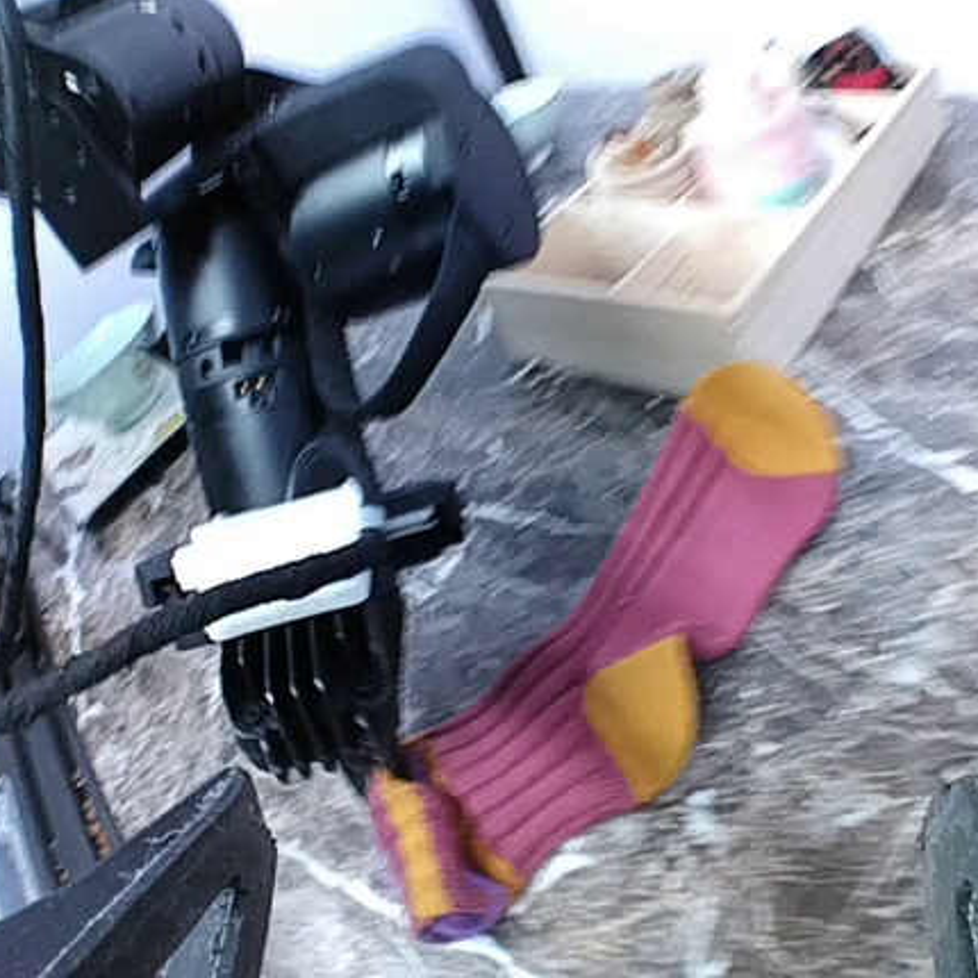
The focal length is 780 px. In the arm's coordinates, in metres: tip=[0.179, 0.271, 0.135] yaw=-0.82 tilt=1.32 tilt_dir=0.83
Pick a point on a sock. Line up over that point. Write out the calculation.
Sock: at (585, 728)
Spot straight below the gripper: (755, 971)
Offset right in the picture ≈ -0.047 m
Offset up in the picture ≈ 0.085 m
Picture right, in the arm's axes = (cos(yaw), sin(yaw)) = (cos(-0.82), sin(-0.82)) = (0.682, -0.731)
Picture up, in the arm's axes = (-sin(yaw), cos(yaw)) = (0.731, 0.682)
Move = offset right × picture right + offset up × picture up = -0.047 × (0.682, -0.731) + 0.085 × (0.731, 0.682) = (0.030, 0.092) m
Target = tip + move = (0.179, 0.271) + (0.030, 0.092) = (0.209, 0.363) m
Length of the move = √(0.030² + 0.092²) = 0.097 m
Already lined up (within 0.02 m)? 0.097 ≥ 0.02, so no
